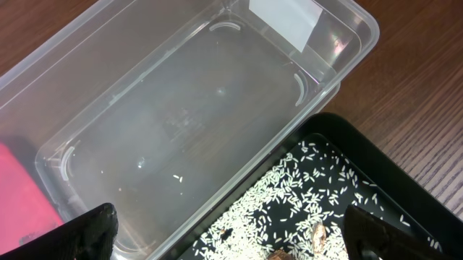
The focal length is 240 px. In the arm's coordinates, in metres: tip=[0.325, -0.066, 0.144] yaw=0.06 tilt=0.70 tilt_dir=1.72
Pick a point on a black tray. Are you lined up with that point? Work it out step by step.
Black tray: pixel (436, 223)
Spot straight below the gripper: (240, 203)
Gap right in the image: about 0.172 m
Gap up in the image: about -0.015 m
Image right, in the arm's axes = (cos(yaw), sin(yaw)) = (cos(0.06), sin(0.06)) = (0.998, 0.060)
Image up, in the arm's axes = (-sin(yaw), cos(yaw)) = (-0.060, 0.998)
Move = gap right * image right + gap up * image up = 0.172 * (0.998, 0.060) + (-0.015) * (-0.060, 0.998) = (0.173, -0.005) m
Goal = tip + move = (0.325, -0.066) + (0.173, -0.005) = (0.498, -0.071) m
Length of the move = sqrt(0.173^2 + (-0.005)^2) = 0.173 m
Lined up (within 0.02 m)? 0.173 >= 0.02, so no
